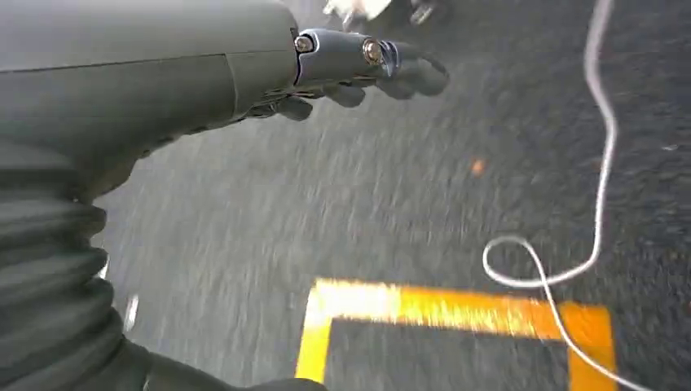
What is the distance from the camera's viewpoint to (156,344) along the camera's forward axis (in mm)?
940

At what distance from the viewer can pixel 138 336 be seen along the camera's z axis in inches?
38.12

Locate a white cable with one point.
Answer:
(606, 155)
